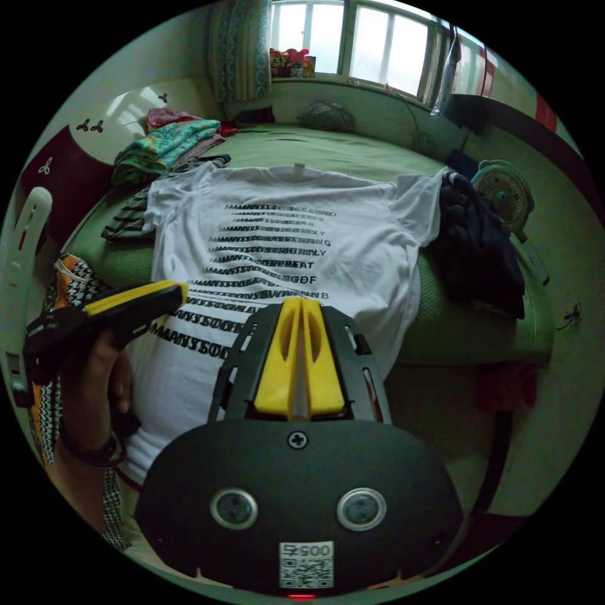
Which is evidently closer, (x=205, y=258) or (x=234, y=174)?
(x=205, y=258)

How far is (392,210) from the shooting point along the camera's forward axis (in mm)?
390

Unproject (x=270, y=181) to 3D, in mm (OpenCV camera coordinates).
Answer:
(-95, -357, 421)

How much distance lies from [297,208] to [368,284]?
0.834 ft

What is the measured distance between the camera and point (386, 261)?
0.310 meters

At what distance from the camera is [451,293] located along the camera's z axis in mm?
257

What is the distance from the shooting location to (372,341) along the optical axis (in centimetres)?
29.5

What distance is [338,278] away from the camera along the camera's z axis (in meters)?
0.297

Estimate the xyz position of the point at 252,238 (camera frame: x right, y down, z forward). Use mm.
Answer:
(-106, -143, 339)

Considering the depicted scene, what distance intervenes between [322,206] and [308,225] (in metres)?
0.094

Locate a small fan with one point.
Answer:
[507,192]

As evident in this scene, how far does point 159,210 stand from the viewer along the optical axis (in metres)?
0.338

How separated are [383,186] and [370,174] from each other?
0.135 meters

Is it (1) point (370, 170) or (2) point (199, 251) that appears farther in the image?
(1) point (370, 170)

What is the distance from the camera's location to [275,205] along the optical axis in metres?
0.390

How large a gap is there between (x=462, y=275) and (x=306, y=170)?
1.523 feet

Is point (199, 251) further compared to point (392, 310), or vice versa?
point (199, 251)

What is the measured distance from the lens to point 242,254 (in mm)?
322
